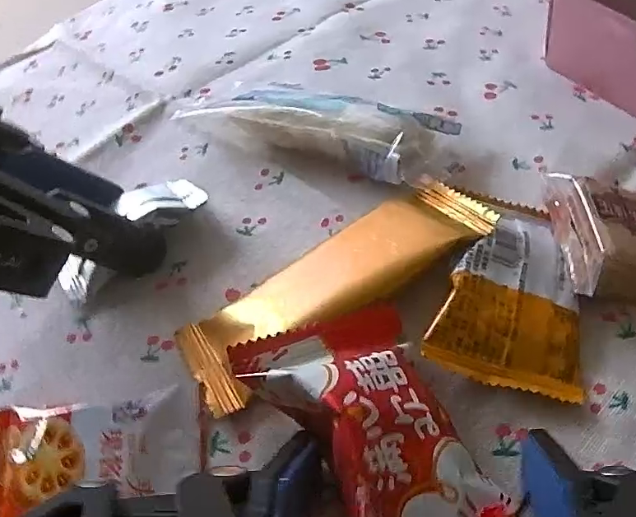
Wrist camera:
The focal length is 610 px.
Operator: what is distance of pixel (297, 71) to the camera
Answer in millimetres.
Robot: roughly 302 millimetres
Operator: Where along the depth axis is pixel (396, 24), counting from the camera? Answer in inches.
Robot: roughly 12.8 inches
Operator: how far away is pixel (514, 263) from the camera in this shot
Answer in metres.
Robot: roughly 0.183 metres
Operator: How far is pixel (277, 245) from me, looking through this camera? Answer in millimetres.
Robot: roughly 221 millimetres
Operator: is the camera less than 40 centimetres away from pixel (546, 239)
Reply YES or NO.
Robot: YES
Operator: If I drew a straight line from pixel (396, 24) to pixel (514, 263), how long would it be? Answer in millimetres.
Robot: roughly 196 millimetres
